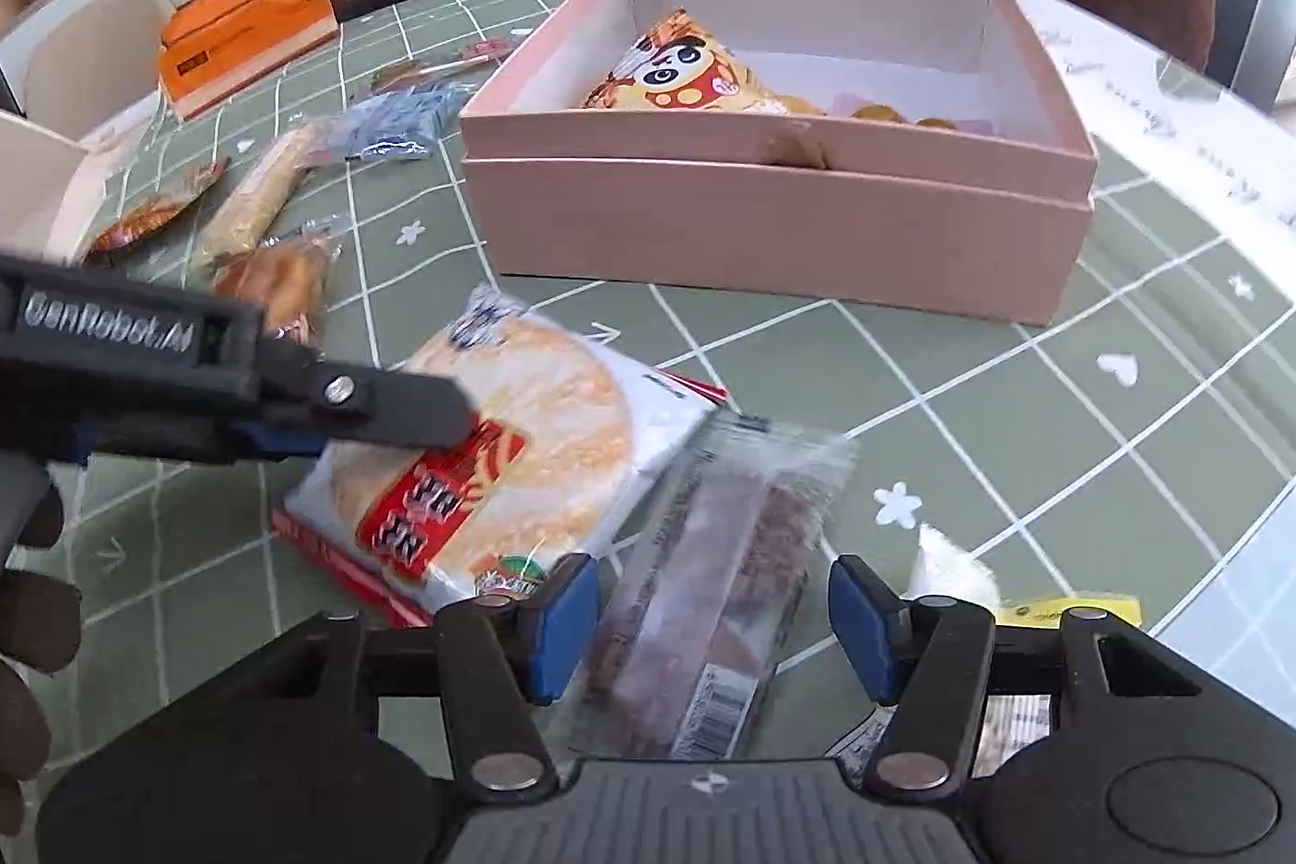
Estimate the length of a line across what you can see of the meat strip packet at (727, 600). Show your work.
True size ≈ 4.3 cm
Edge pixels: (627, 563), (791, 624)
Size in pixels = sqrt((791 - 627)^2 + (624 - 563)^2) = 175 px
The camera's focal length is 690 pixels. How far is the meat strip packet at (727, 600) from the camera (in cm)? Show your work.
Distance from the camera = focal length * true size / size in pixels = 690 * 4.3 / 175 = 17.0 cm
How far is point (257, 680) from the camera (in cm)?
6.5
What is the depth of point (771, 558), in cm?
16.9
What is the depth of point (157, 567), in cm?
17.4
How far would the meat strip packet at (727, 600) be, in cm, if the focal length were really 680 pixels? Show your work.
Distance from the camera = focal length * true size / size in pixels = 680 * 4.3 / 175 = 16.7 cm
